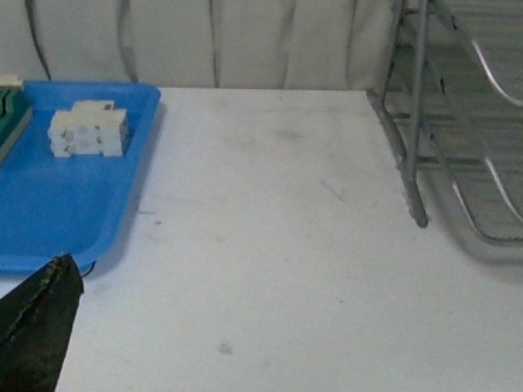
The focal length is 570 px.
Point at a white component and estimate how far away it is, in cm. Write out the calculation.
Location: (92, 128)
Edge pixels: (50, 128), (126, 128)
Size in the image = 126 − 50 = 76 px
Real size ≈ 8.1 cm
Distance = focal length × real size ÷ size in the image = 570 × 8.1 ÷ 76 = 60.8 cm
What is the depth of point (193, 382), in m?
0.38
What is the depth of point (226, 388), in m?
0.37
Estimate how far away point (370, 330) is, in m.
0.42
